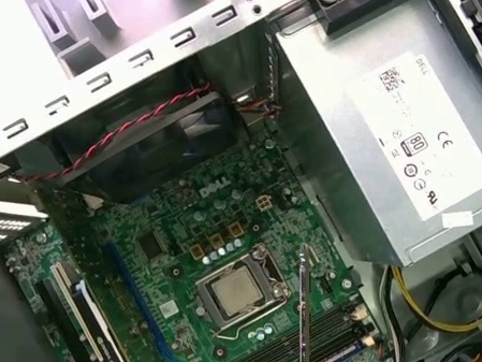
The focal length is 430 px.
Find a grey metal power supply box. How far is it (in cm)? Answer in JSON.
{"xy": [408, 150], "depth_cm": 21.1}
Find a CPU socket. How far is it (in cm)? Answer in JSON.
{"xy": [244, 290], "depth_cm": 34.4}
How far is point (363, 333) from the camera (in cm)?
33.8
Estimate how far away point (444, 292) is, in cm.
36.0
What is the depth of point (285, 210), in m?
0.350
